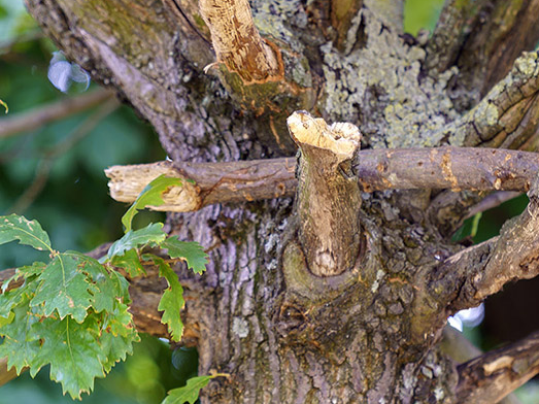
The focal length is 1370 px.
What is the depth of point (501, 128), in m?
1.231
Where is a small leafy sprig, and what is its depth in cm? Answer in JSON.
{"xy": [80, 295], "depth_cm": 107.4}
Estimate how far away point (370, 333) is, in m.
1.210
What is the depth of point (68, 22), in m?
1.360
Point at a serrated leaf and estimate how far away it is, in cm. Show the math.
Pixel: (66, 350)
Endpoints: (1, 345), (128, 355)
Span in pixels = sqrt((128 - 1)**2 + (355 - 345)**2) = 127 px
Real span ~ 10.1 cm
Depth = focal length * real span / span in pixels = 1370 * 10.1 / 127 = 109.0 cm
